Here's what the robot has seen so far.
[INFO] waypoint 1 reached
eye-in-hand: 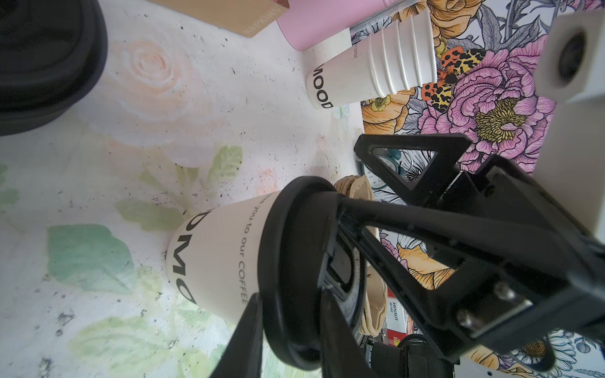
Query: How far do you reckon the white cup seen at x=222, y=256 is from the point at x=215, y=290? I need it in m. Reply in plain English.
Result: Just about 0.018 meters.
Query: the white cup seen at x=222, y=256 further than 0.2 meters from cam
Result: nope
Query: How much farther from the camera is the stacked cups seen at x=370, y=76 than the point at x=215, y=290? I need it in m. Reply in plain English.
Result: It's 0.196 meters farther away.
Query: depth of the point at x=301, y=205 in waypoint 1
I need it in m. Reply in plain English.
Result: The camera is 0.107 meters from the point at x=301, y=205 in waypoint 1.
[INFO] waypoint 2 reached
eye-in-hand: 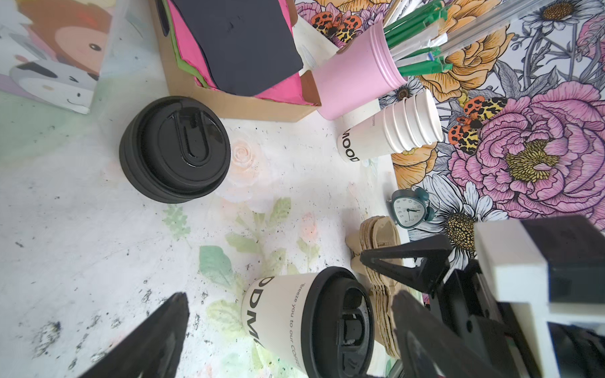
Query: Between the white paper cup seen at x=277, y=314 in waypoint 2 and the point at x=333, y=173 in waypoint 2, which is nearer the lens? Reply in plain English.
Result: The white paper cup seen at x=277, y=314 in waypoint 2, I think.
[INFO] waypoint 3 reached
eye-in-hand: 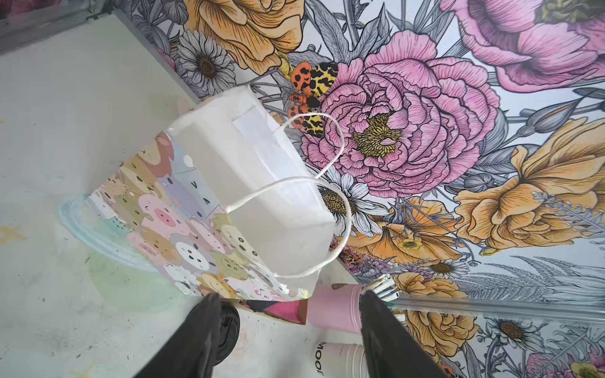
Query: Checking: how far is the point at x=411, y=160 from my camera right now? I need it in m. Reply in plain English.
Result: Roughly 0.478 meters from the viewpoint.
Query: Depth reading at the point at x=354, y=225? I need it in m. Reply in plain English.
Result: Maybe 0.688 meters.
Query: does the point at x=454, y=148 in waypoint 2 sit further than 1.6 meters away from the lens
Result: nope
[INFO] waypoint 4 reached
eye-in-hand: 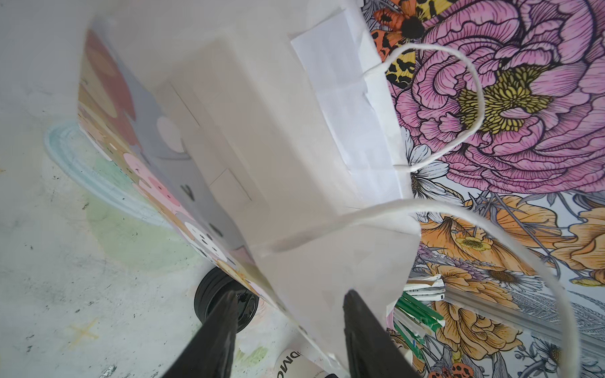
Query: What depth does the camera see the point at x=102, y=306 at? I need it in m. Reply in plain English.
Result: It's about 0.252 meters away.
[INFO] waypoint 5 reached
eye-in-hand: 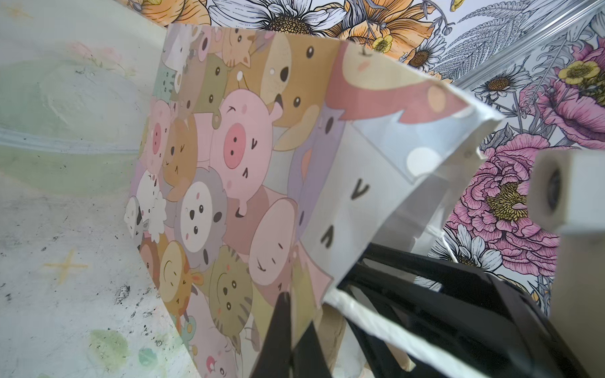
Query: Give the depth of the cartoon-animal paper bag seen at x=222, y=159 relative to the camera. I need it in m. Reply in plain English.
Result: 0.146 meters or so.
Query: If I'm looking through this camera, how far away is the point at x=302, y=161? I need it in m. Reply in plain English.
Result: Around 0.103 meters.
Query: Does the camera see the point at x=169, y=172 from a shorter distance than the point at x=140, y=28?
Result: yep
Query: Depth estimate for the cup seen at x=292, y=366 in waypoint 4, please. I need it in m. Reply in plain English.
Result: That's 0.455 meters.
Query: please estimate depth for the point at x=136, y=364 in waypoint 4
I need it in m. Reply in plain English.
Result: Depth: 0.283 meters.
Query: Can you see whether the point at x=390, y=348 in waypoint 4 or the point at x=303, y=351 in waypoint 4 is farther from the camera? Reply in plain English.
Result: The point at x=303, y=351 in waypoint 4, it's more distant.
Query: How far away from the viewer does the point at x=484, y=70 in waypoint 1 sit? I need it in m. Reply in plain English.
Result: 0.574 meters or so.
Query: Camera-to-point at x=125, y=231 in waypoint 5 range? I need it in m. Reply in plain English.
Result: 0.257 meters from the camera.
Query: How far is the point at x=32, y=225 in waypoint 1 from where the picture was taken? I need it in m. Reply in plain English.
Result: It's 0.101 meters away.
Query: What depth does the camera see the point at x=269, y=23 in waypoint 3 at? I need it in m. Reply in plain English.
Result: It's about 0.363 meters away.
